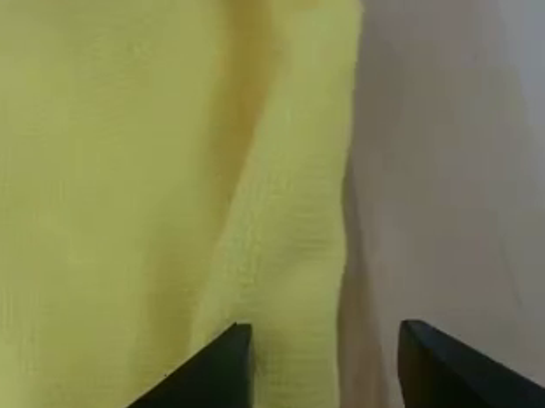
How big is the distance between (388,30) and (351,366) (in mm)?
89

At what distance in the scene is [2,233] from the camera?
0.457 feet

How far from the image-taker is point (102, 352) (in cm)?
13.3

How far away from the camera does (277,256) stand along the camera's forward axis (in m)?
0.12

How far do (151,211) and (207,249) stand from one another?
17mm

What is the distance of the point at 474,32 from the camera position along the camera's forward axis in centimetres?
15.3

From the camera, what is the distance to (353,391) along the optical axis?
13.3 cm

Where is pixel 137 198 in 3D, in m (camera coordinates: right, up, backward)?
(-0.033, 0.001, -0.139)

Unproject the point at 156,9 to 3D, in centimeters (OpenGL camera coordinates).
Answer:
(-2.9, 4.8, -14.5)

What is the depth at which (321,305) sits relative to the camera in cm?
12.1

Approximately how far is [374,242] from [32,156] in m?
0.09

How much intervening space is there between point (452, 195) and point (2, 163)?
0.11 m

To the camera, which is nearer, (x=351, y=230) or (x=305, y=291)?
(x=305, y=291)

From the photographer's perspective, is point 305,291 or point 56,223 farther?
point 56,223

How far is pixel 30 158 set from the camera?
14.3cm

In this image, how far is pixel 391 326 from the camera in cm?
13.6

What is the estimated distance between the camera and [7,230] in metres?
0.14

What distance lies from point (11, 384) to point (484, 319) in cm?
11.4

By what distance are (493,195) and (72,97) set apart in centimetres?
10.8

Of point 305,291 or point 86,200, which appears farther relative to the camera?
point 86,200

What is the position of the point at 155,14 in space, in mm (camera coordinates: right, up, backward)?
(-29, 47, -145)
